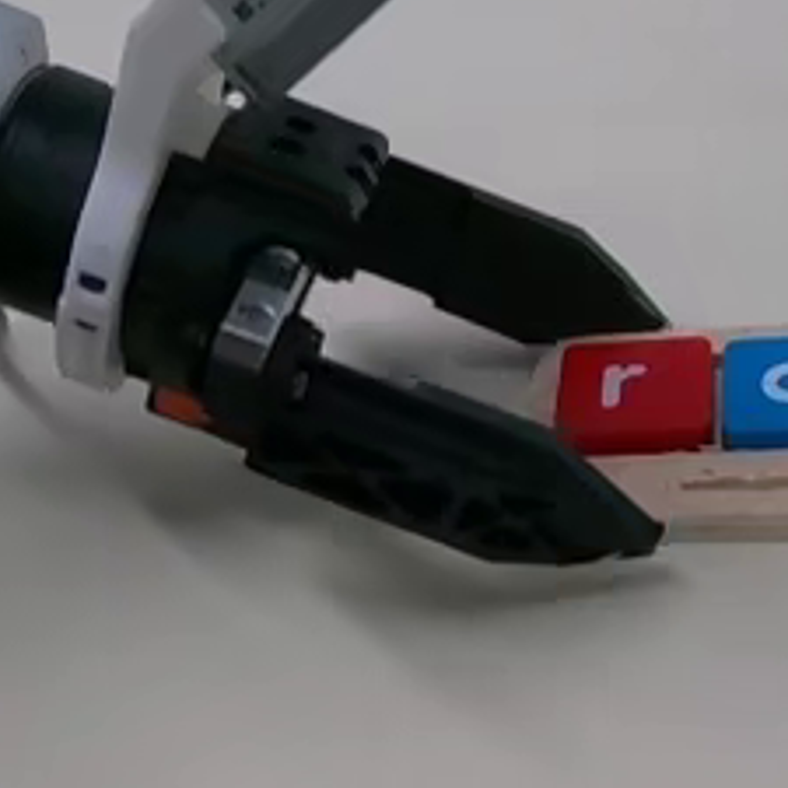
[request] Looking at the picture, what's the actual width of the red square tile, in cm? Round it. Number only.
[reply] 3
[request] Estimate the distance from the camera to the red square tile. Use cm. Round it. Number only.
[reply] 30
